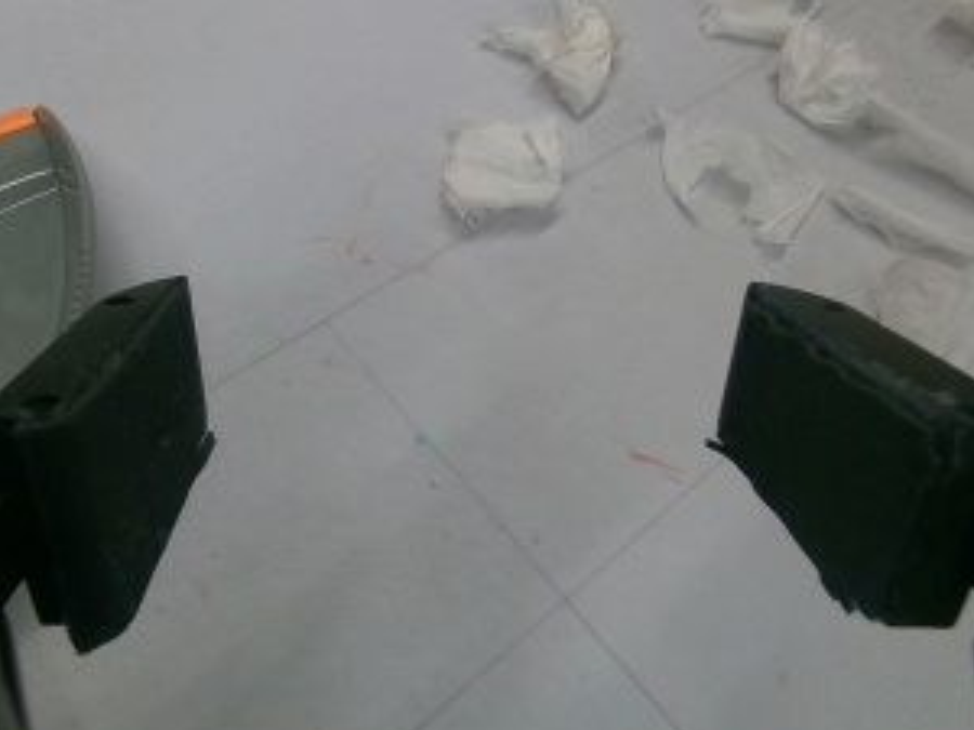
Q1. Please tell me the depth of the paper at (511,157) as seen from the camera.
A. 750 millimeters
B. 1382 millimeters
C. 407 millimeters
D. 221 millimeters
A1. D.

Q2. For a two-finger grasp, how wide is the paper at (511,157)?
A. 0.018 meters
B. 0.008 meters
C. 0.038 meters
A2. C.

